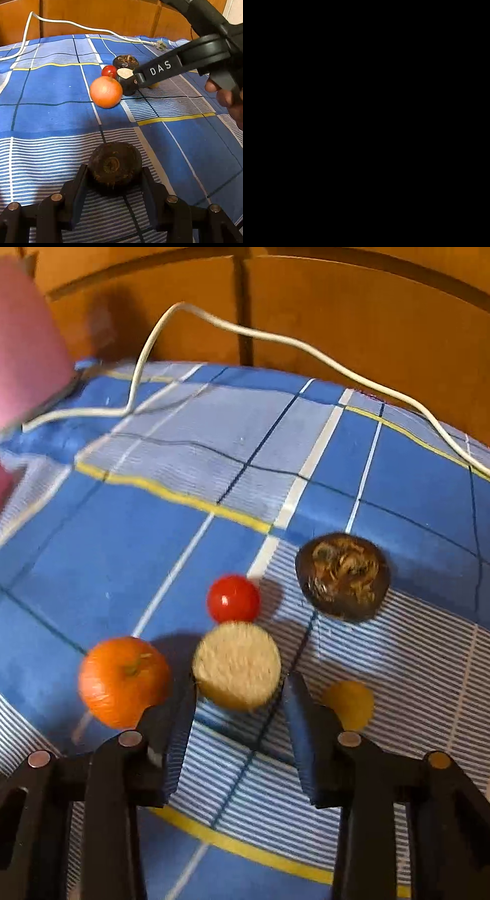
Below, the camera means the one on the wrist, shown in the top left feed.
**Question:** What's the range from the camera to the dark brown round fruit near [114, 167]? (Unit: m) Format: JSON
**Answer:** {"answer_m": 0.106}

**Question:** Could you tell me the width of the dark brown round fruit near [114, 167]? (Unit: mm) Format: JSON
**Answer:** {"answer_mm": 41}

